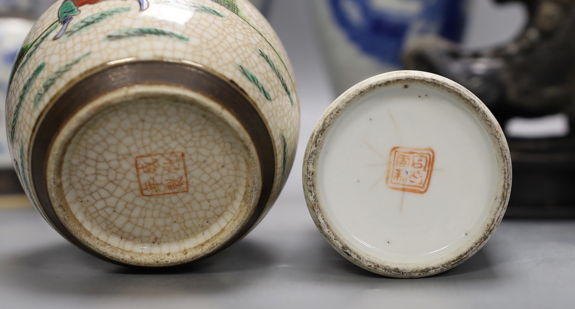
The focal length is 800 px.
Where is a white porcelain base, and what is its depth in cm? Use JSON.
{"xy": [407, 175], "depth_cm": 28.0}
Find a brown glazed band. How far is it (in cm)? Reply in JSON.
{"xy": [149, 78], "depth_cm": 26.2}
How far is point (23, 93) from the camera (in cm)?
27.4
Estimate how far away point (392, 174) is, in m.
0.281
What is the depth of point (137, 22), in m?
0.269
